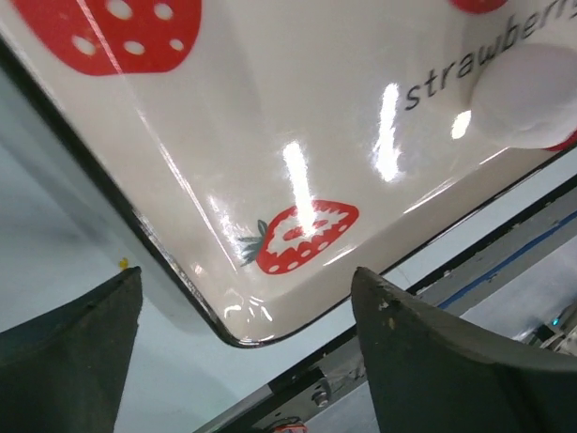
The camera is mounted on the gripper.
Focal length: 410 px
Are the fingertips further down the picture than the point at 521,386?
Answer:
no
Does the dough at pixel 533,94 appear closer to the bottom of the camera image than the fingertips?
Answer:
no
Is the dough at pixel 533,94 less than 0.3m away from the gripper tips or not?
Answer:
yes
